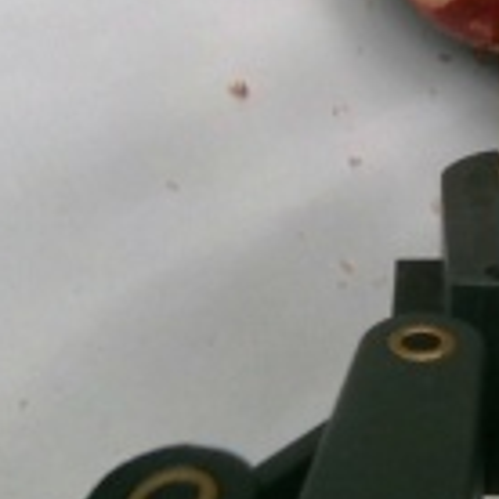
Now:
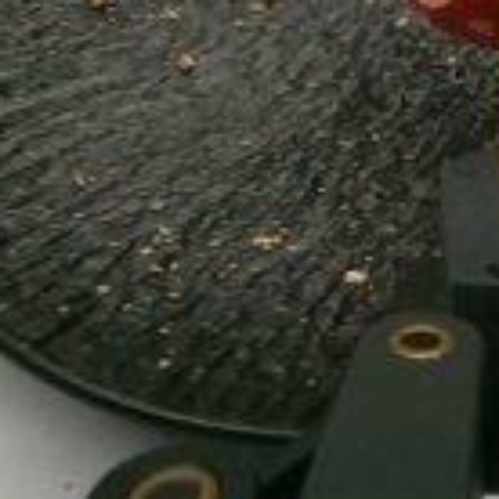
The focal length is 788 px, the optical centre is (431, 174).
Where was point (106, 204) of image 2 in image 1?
out of view
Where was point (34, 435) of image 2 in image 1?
[487, 121]
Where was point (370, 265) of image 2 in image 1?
out of view
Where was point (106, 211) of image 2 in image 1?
out of view
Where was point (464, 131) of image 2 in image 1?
out of view
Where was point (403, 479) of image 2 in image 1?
on the gripper
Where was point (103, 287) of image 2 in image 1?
out of view
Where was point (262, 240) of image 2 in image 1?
out of view
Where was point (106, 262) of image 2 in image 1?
out of view
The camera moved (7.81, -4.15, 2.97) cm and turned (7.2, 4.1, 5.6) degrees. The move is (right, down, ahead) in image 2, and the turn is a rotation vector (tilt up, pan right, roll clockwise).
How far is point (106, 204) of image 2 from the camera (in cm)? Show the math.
In image 1: out of view, so can't triangulate
Estimated depth ~ 18.1 cm
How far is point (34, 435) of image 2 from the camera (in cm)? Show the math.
In image 1: (487, 121)
Lens distortion: small
Corrected for the turn = (487, 121) rotated by (-7.2, -4.1, -5.6) degrees = (430, 218)
Disparity in x = 430 - 34 = 396 px
Pixels from centre = 430 - 431 = -1 px
Depth = (focal length * move right - pixels from centre * move ahead) / disparity = (788 * 7.81 - (-1) * 2.97) / 396 = (6154.28 - (-2.97)) / 396 = 6157.25 / 396 = 15.5 cm
